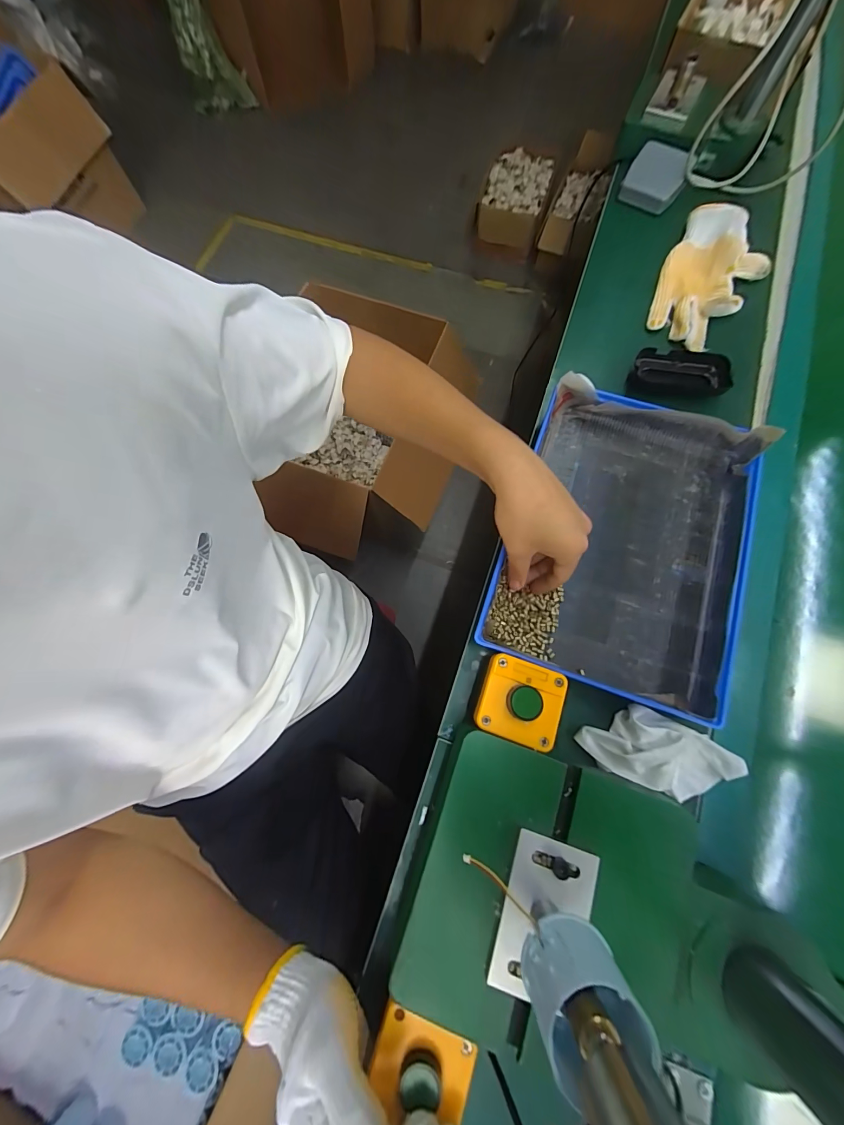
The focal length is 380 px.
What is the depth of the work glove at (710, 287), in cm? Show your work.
Edge pixels: (746, 209), (674, 342)
True span: about 20.0 cm
Span in pixels = sqrt((746 - 674)^2 + (342 - 209)^2) = 151 px
Depth = focal length * true span / span in pixels = 380 * 20.0 / 151 = 50.3 cm
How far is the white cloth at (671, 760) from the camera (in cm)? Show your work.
Edge pixels: (574, 736), (748, 772)
True span: about 16.7 cm
Span in pixels = sqrt((748 - 574)^2 + (772 - 736)^2) = 178 px
Depth = focal length * true span / span in pixels = 380 * 16.7 / 178 = 35.7 cm
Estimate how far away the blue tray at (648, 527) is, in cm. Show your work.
Edge pixels: (668, 408), (594, 687)
True span: about 30.9 cm
Span in pixels = sqrt((668 - 594)^2 + (687 - 408)^2) = 289 px
Depth = focal length * true span / span in pixels = 380 * 30.9 / 289 = 40.6 cm
